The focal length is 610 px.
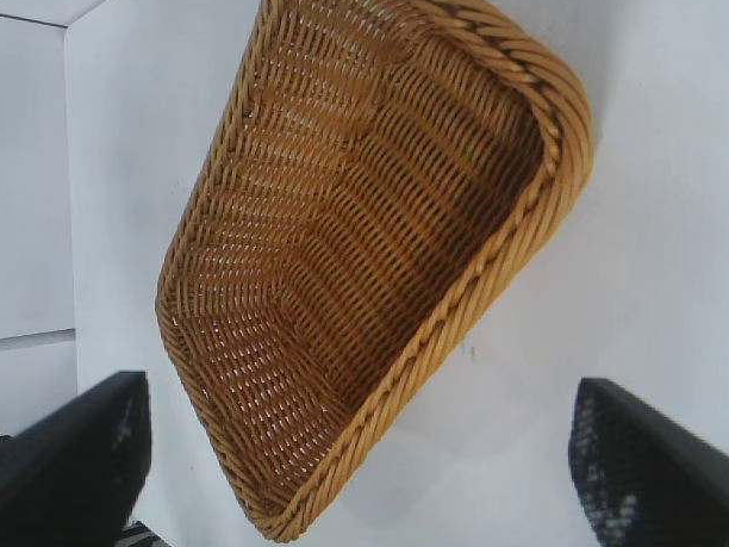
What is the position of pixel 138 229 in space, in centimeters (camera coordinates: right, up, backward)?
(-21.6, 4.2, -57.9)

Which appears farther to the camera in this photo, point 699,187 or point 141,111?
point 141,111

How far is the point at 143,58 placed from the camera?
545mm

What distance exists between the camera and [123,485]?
4.29 inches

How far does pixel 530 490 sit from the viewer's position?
289mm

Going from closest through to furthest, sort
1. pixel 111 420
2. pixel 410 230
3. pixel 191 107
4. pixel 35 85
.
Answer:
pixel 111 420
pixel 410 230
pixel 191 107
pixel 35 85

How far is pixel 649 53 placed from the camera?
0.244 m

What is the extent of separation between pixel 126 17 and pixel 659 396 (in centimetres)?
54.7

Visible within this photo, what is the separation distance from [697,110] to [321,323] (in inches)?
9.16

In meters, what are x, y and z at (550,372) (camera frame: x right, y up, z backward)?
(0.085, -0.045, -0.279)

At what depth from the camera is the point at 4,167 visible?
675mm

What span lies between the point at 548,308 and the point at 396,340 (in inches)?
3.68

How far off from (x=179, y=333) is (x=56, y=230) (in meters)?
0.450

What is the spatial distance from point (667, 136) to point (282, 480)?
24.4 centimetres

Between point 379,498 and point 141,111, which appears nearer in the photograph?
point 379,498

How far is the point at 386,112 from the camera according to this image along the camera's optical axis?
331 mm

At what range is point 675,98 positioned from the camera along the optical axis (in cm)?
23.8

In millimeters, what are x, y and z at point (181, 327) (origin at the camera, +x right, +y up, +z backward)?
(-110, -33, -366)

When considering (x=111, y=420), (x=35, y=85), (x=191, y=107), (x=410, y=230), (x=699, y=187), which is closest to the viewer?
(x=111, y=420)

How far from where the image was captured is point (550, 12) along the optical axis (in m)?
0.271

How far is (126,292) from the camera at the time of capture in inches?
23.89

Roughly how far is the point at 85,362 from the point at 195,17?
1.371ft

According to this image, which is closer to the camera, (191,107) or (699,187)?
(699,187)
